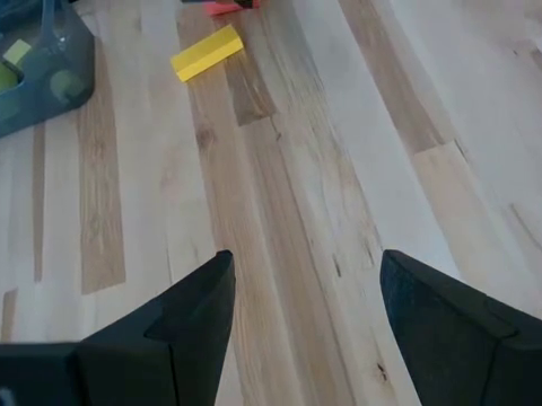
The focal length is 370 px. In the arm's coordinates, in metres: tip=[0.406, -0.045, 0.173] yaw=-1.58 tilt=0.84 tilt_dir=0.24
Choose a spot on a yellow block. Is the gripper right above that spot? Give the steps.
Yellow block: at (193, 61)
Where the gripper would land: (352, 333)
Error right in the image ≈ -0.134 m
Error up in the image ≈ 0.268 m
Image right, in the arm's axes = (cos(yaw), sin(yaw)) = (cos(-1.58), sin(-1.58)) = (-0.009, -1.000)
Image up, in the arm's axes = (-sin(yaw), cos(yaw)) = (1.000, -0.009)
Move = error right * image right + error up * image up = -0.134 * (-0.009, -1.000) + 0.268 * (1.000, -0.009) = (0.269, 0.132) m
New position = tip + move = (0.406, -0.045) + (0.269, 0.132) = (0.675, 0.087) m
Distance to move = sqrt(0.269^2 + 0.132^2) = 0.300 m
Lined up (within 0.02 m)? 0.300 >= 0.02, so no
